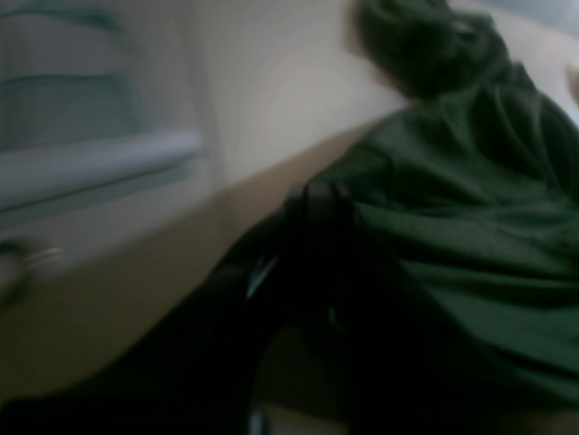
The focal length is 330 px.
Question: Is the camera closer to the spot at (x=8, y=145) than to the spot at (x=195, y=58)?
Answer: yes

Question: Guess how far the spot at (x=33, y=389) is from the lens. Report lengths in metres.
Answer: about 0.098 m

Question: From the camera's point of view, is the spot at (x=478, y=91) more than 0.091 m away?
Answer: yes

